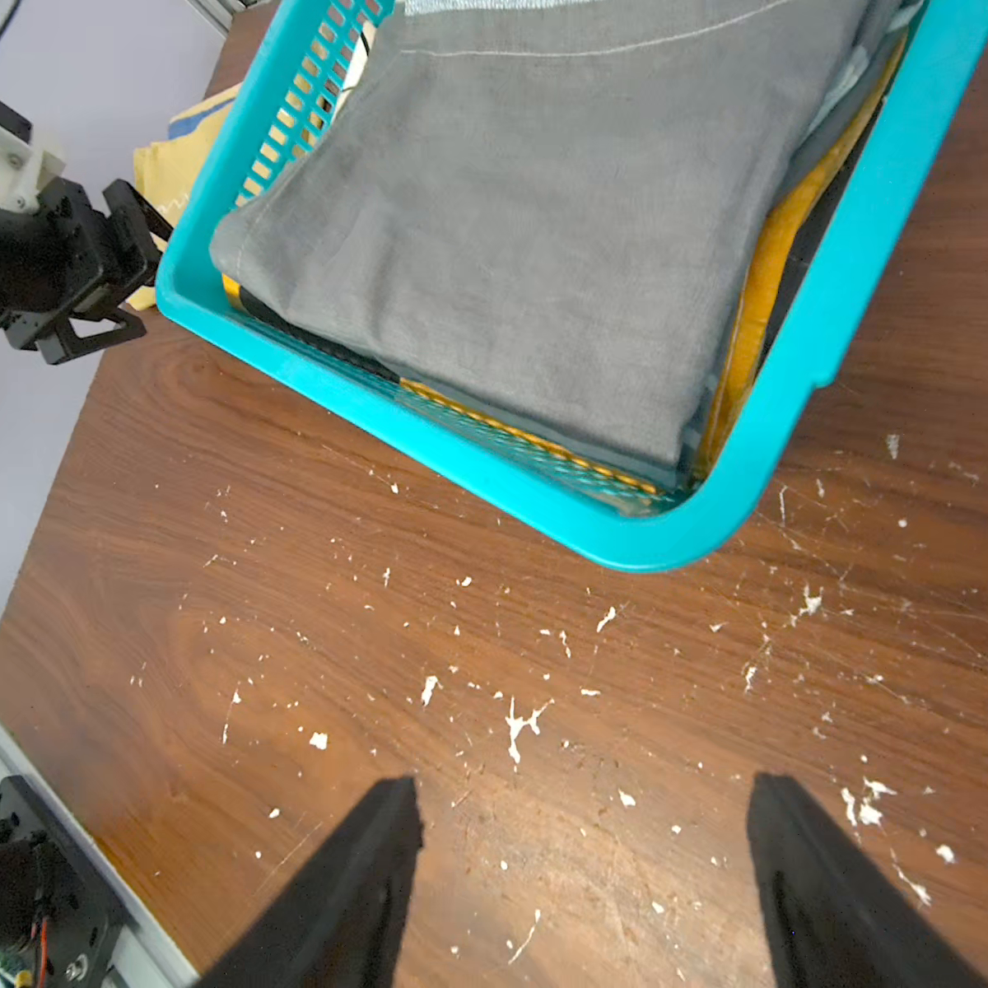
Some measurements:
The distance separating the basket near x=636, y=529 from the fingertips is 2.9 in.
